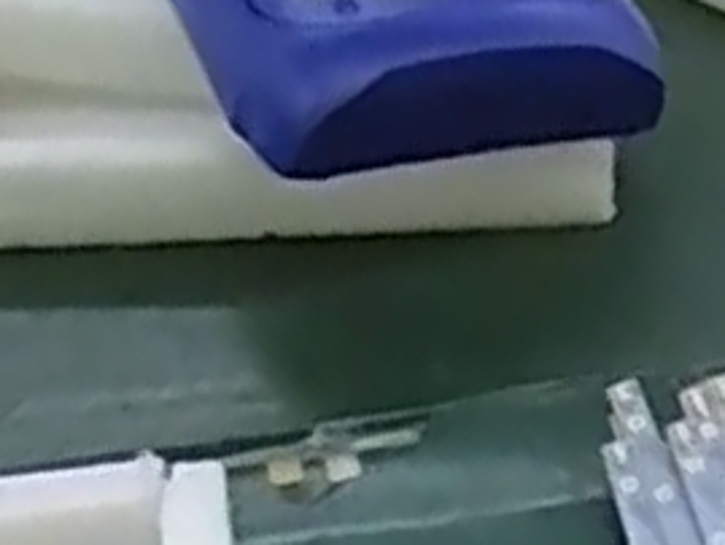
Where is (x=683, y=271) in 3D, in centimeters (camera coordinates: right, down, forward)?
(13.1, 0.0, 67.6)

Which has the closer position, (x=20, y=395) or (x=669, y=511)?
(x=669, y=511)

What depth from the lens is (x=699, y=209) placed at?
0.696m

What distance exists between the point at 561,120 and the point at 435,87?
0.208 feet

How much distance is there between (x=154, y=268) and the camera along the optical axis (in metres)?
0.687

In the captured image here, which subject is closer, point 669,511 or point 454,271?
point 669,511

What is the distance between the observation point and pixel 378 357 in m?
0.624

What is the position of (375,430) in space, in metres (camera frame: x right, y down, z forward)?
(0.005, 0.055, 0.594)

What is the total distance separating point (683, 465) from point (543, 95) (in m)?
0.163

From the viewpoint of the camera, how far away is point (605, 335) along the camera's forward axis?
0.653 m

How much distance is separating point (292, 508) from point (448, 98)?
160mm

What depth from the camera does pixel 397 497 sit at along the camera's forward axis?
57.6cm

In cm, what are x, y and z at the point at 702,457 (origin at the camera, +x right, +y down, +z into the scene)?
(11.0, 6.0, 54.0)

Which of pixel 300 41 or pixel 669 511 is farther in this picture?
pixel 300 41

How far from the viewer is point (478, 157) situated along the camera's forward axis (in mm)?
646

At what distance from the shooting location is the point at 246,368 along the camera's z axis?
2.056 feet

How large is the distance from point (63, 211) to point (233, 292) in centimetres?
8.6

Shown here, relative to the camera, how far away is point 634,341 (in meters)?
0.655

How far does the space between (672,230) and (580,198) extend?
0.044 metres

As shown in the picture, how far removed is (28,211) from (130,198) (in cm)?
4.3

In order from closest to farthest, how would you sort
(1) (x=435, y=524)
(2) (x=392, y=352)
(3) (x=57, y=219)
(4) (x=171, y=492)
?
(4) (x=171, y=492)
(1) (x=435, y=524)
(2) (x=392, y=352)
(3) (x=57, y=219)

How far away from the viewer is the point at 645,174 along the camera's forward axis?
70.4cm

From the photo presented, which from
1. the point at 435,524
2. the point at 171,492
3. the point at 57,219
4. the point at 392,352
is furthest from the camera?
the point at 57,219
